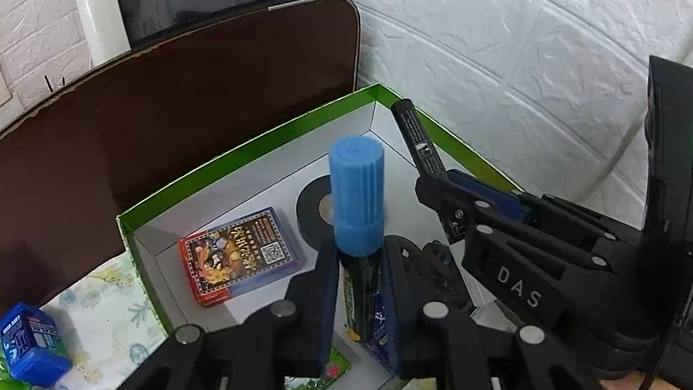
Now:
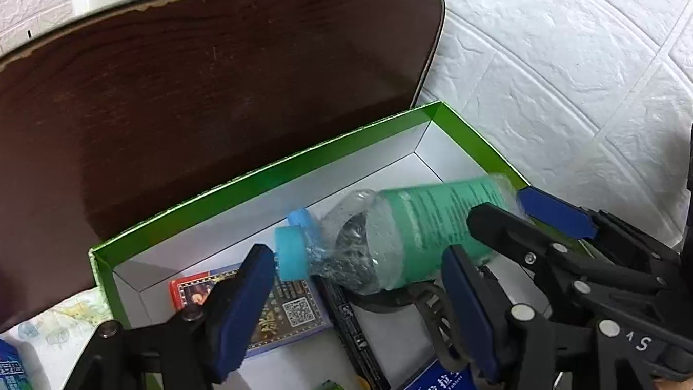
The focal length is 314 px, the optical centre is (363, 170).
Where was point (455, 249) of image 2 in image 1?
moved
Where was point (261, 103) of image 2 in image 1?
[226, 103]
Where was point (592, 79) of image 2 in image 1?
[485, 38]
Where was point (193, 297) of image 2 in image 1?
[196, 250]
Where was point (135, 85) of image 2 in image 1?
[142, 101]
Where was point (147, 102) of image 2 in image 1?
[151, 111]
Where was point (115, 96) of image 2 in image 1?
[131, 109]
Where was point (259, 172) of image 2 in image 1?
[233, 151]
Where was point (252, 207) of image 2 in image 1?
[233, 180]
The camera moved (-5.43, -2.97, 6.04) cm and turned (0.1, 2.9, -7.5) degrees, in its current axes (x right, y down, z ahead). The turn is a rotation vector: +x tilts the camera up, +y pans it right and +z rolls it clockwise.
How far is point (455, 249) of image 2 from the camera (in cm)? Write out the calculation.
Match in image 1: it moved, so can't triangulate
Depth ≈ 11.0 cm
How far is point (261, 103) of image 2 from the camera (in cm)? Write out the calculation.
Match in image 1: (226, 103)
Lens distortion: too large to triangulate
Depth ≈ 15.0 cm
